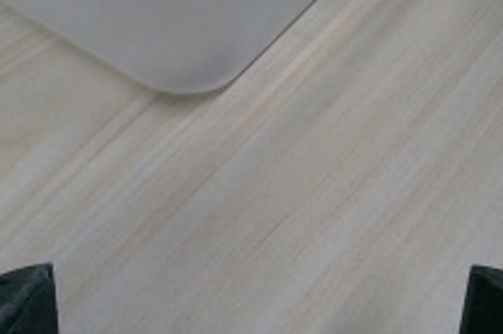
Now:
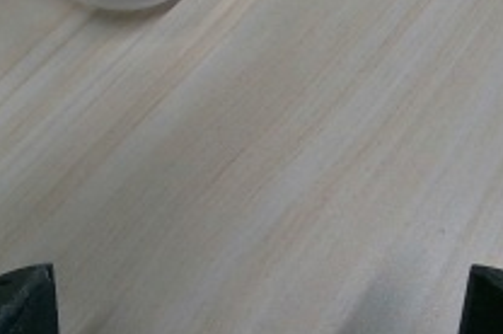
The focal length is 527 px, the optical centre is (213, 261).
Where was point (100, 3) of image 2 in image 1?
[164, 88]
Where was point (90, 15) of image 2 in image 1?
[154, 98]
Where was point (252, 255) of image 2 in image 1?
[295, 309]
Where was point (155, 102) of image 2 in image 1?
[210, 173]
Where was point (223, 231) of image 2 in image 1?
[269, 287]
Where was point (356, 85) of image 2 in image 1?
[388, 160]
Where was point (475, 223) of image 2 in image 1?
hidden
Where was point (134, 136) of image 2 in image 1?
[191, 202]
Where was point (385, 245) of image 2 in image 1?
[415, 303]
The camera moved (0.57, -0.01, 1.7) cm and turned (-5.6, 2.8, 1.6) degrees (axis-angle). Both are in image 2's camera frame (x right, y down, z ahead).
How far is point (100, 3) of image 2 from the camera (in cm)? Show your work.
Match in image 1: (164, 88)
Lens distortion: small
With the camera's turn undone = (164, 88) rotated by (5.6, -2.8, -1.6) degrees = (130, 29)
Parallax in x = 130 − 100 = 30 px
Pixels from centre = 130 − 213 = -83 px
Depth = (focal length × move right − pixels from centre × move ahead) ÷ parallax = (527 × 0.57 − (-83) × 1.7) ÷ 30 = (300.39 − (-141.1)) ÷ 30 = 441.49 ÷ 30 = 14.7 cm
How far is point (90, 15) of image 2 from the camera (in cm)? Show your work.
Match in image 1: (154, 98)
Lens distortion: small
With the camera's turn undone = (154, 98) rotated by (5.6, -2.8, -1.6) degrees = (120, 40)
Parallax in x = 120 − 90 = 30 px
Pixels from centre = 120 − 213 = -93 px
Depth = (focal length × move right − pixels from centre × move ahead) ÷ parallax = (527 × 0.57 − (-93) × 1.7) ÷ 30 = (300.39 − (-158.1)) ÷ 30 = 458.49 ÷ 30 = 15.3 cm
